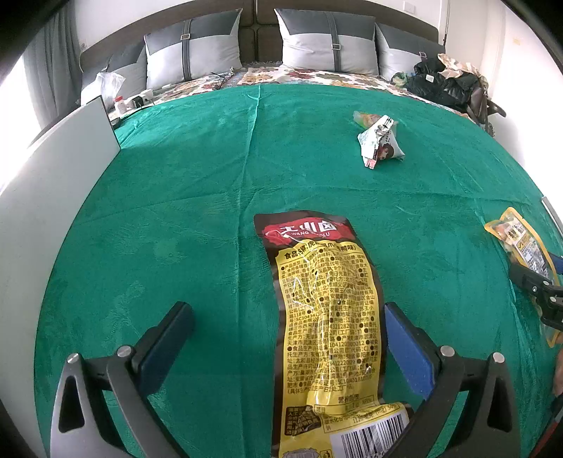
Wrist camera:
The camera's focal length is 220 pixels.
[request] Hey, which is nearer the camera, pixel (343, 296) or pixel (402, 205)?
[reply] pixel (343, 296)
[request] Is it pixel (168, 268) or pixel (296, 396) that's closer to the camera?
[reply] pixel (296, 396)
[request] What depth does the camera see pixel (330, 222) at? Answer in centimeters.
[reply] ~13.8 cm
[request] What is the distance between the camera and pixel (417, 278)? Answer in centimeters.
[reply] ~12.0 cm
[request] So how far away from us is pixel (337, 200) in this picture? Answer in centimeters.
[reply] ~16.1 cm
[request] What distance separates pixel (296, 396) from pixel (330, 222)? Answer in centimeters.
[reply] ~10.3 cm
